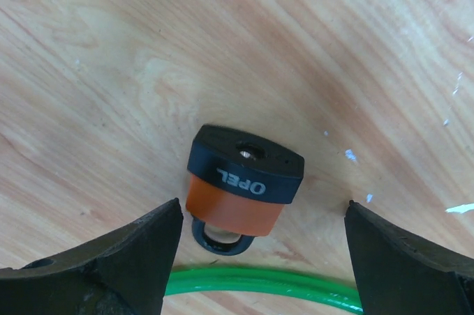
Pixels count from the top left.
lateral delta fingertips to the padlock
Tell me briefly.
0.7 cm to the left, approximately.

